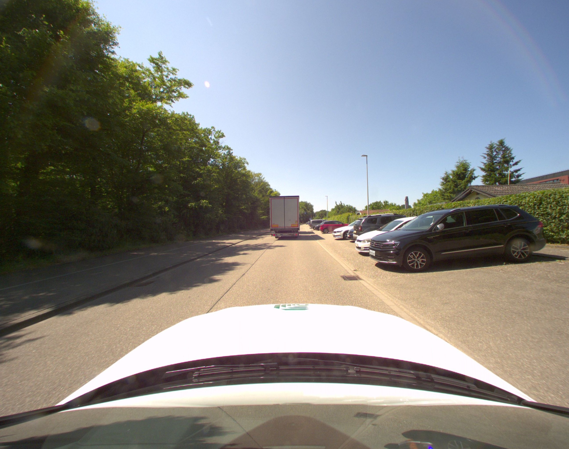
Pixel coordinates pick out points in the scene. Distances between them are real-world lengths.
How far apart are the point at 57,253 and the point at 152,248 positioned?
3.99 m

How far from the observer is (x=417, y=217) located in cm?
715

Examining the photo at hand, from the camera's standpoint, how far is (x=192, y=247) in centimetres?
1328

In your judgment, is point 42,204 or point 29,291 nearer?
point 29,291

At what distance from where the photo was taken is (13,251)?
8539mm

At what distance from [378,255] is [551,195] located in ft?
22.1

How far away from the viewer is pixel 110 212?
12.6 meters

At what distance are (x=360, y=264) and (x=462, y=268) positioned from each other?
105 inches

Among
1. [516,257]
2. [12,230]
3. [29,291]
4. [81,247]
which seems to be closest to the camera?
[29,291]

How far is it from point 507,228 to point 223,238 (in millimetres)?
19539

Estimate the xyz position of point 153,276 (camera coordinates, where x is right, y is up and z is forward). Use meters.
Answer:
(-4.40, -1.70, 6.94)

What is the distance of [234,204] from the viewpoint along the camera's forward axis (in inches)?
1296

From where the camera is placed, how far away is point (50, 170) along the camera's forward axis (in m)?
9.00

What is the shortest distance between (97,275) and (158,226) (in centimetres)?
1036

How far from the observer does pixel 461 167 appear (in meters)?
35.8

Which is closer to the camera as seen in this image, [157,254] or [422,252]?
[422,252]

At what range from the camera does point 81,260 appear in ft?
28.8

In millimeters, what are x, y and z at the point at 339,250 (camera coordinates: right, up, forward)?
(2568, -1340, 10734)

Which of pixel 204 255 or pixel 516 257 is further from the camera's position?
pixel 204 255

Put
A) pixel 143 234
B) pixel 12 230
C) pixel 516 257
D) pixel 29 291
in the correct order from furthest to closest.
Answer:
pixel 143 234
pixel 12 230
pixel 516 257
pixel 29 291

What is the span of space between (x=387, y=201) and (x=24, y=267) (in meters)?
57.3

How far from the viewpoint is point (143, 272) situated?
6.84 meters

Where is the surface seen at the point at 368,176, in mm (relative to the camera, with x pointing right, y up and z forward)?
(8734, 5108, 23322)
